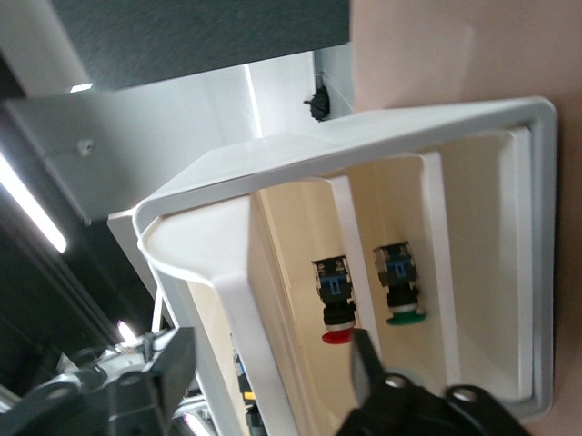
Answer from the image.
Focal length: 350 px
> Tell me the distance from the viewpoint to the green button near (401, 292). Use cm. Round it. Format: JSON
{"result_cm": 34}
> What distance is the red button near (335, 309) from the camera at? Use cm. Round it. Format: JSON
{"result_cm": 33}
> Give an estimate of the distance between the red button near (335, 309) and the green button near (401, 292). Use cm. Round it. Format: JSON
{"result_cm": 7}
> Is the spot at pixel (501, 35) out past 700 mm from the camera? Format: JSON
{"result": false}
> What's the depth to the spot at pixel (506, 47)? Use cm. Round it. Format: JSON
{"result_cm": 28}
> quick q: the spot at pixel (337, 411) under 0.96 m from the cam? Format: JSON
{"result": true}
